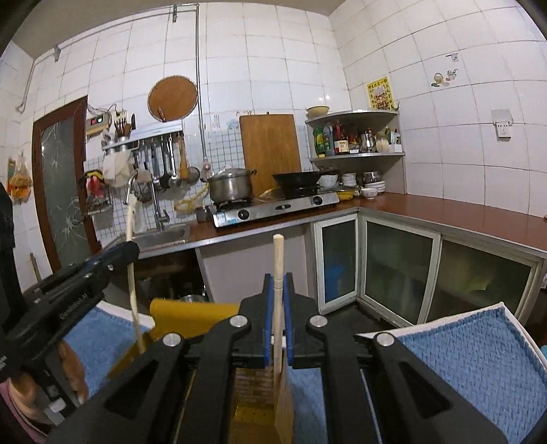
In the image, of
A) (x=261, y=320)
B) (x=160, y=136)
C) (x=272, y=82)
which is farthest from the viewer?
(x=272, y=82)

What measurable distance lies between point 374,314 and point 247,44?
2.234m

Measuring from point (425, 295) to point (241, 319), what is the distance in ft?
3.516

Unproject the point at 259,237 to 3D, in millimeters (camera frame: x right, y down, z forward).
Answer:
(-68, 79, 1079)

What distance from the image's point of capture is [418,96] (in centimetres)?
106.3

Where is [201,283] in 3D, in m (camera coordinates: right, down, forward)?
(-0.477, 0.410, 1.344)

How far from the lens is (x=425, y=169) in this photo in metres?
1.205

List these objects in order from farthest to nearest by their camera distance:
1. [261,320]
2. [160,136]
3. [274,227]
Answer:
[160,136] > [274,227] > [261,320]

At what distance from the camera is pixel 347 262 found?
1259mm

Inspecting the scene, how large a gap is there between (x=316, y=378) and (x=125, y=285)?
3.868 ft

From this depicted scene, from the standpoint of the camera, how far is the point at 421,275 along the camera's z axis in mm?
841

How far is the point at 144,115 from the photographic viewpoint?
118.2 centimetres

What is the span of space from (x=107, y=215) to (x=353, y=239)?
65.80 inches

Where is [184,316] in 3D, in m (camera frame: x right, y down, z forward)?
(-0.078, 0.082, 0.165)

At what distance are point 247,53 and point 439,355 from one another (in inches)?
77.79

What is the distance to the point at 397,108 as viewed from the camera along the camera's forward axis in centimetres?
127.2

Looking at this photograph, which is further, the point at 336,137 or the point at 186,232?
the point at 336,137

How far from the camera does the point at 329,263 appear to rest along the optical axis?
120.9 centimetres

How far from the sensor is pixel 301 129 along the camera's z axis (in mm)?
1611

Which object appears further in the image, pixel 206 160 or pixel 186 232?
pixel 206 160

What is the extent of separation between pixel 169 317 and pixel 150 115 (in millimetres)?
1528

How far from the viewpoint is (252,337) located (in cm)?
7.1

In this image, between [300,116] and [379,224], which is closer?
[379,224]
